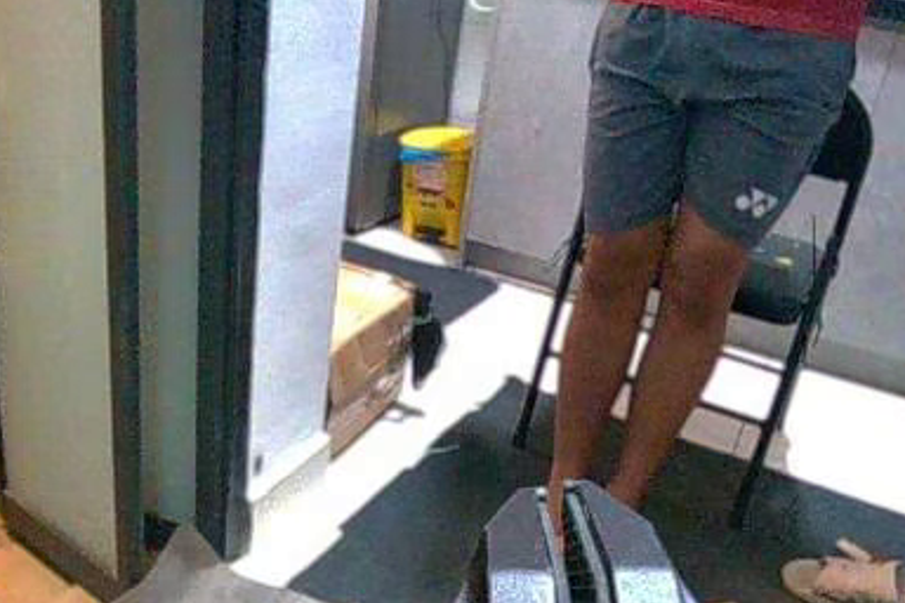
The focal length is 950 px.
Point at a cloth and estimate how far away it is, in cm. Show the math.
Position in the image: (712, 111)
Endpoints: (591, 115), (820, 139)
Span in the image = √((820 - 591)² + (139 - 115)²) = 230 px
Physical span ≈ 30.0 cm
Depth = focal length · physical span / span in the image = 950 · 30.0 / 230 = 123.9 cm
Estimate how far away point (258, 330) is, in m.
1.197
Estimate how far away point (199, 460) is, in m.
1.221
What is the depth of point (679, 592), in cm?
8.6
